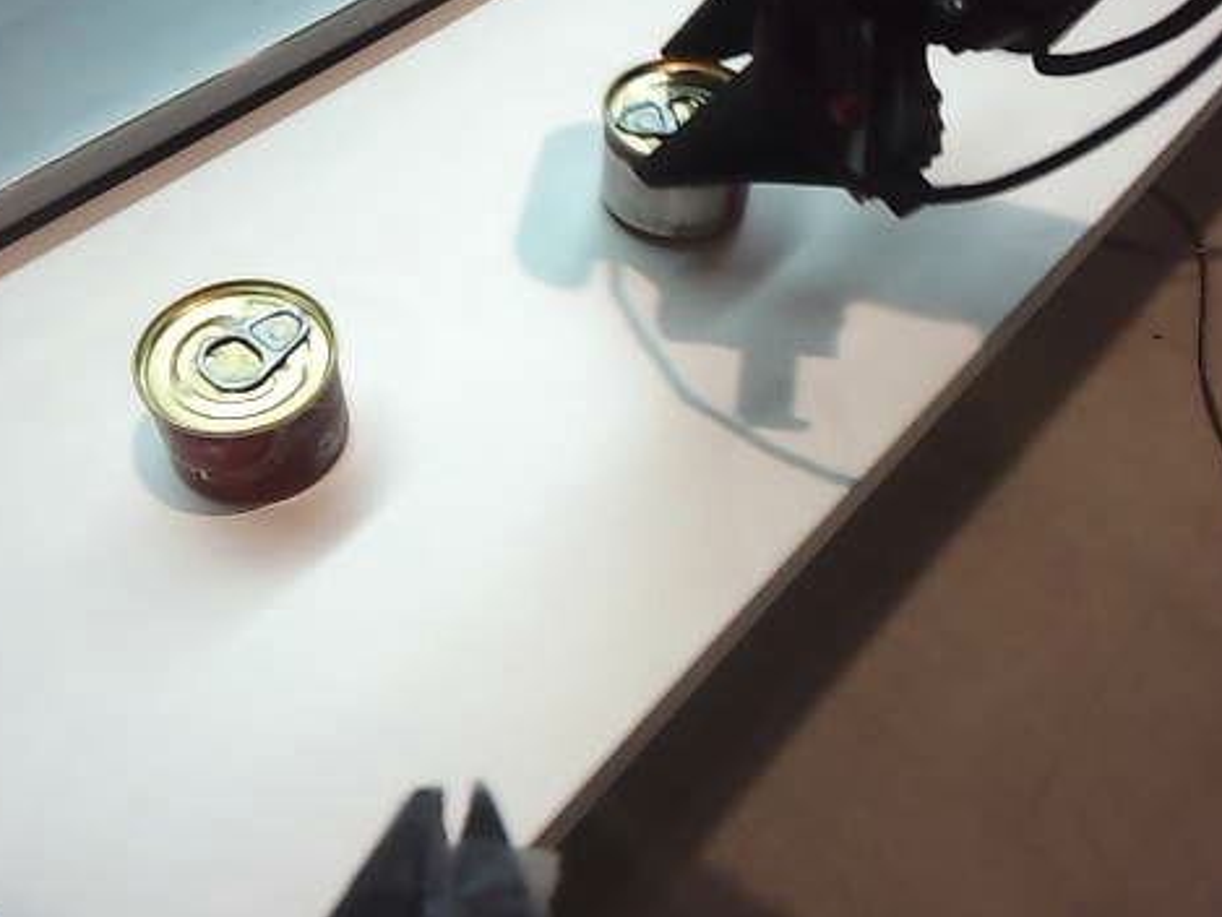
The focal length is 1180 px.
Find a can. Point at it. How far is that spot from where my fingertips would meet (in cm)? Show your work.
Where the fingertips would meet: pixel (451, 836), depth ~ 9.5 cm
Can: pixel (235, 360), depth ~ 32.1 cm
Forward = object depth - fingertip depth = 32.1 - 9.5 = 22.6 cm
Right of the fingertips ~ -8.0 cm
Down from the fingertips ~ -3.8 cm
Distance = sqrt(forward**2 + right**2 + down**2) = sqrt(22.6**2 + (-8.0)**2 + (-3.8)**2) = 24.3 cm
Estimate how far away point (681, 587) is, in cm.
32.5
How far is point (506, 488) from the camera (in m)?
0.343
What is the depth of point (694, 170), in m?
0.367
